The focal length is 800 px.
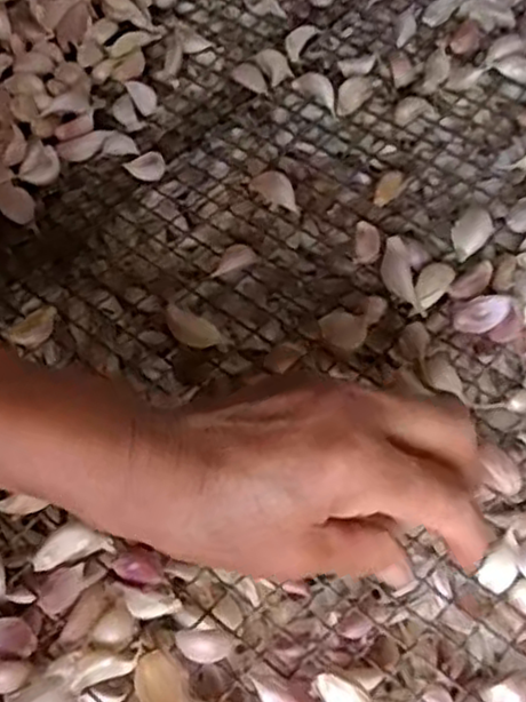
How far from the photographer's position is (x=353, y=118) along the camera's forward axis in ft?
1.56

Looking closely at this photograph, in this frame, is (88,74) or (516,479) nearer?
(516,479)

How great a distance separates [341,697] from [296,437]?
0.343 ft

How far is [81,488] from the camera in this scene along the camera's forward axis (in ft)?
0.88

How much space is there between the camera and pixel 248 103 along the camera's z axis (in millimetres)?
479

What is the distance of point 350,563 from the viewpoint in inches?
11.64

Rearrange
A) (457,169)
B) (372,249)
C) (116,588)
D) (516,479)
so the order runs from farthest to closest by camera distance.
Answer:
(457,169), (372,249), (516,479), (116,588)

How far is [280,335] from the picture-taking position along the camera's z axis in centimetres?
40.3

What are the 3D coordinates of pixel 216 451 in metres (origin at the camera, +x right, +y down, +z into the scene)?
(-0.016, 0.034, 0.273)

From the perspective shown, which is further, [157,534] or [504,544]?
[504,544]

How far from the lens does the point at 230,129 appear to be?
47.2 cm

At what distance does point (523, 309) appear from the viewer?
38.9 centimetres

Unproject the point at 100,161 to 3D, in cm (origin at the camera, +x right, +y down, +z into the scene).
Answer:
(-9.2, -10.6, 45.0)

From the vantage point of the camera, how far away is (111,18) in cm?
50.1

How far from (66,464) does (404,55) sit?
0.35 meters

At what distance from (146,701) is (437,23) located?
0.41 m

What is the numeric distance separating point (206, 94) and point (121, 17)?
0.254 feet

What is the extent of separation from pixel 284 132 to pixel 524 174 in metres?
0.13

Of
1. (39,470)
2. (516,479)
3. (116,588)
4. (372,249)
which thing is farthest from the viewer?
(372,249)

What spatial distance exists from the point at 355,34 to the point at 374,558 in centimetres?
34.2

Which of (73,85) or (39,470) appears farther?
(73,85)

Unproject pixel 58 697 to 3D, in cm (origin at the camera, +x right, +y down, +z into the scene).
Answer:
(-7.6, 12.9, 28.9)

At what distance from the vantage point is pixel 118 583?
316 millimetres
